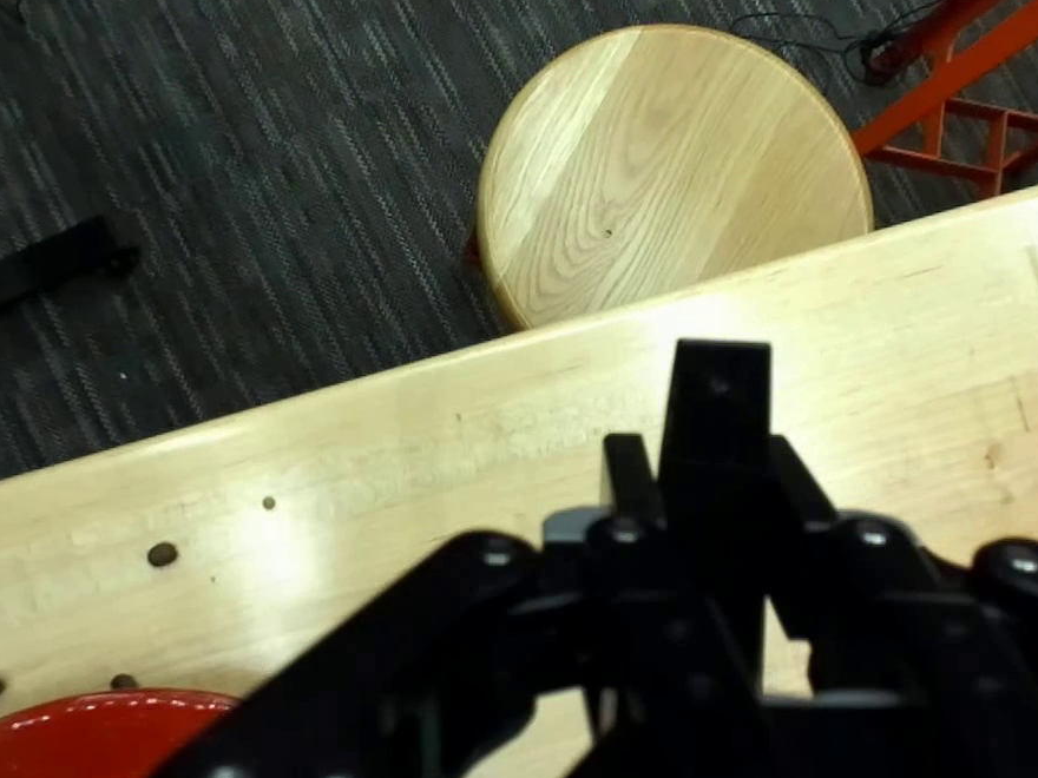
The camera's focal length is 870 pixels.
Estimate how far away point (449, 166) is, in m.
1.433
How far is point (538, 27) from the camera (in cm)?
148.4
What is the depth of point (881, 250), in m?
0.387
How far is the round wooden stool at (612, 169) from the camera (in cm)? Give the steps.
Physical span ≈ 32.2 cm
Edges: (476, 210), (829, 105)
Span in pixels = √((829 - 476)² + (210 - 105)²) = 368 px
Distance from the camera = focal length × physical span / span in pixels = 870 × 32.2 / 368 = 76.1 cm
